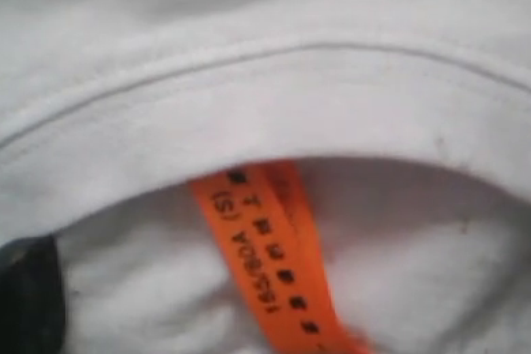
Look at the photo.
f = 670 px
camera-to-orange neck tag seen at (275, 255) distance (centimeters): 12.0
the orange neck tag seen at (275, 255) L-R distance from jaws (centimeters; count left as positive): 1.0
the orange neck tag seen at (275, 255) vertical displacement from fingertip boresight, wrist camera (centimeters; use signs: + is up): 0.5
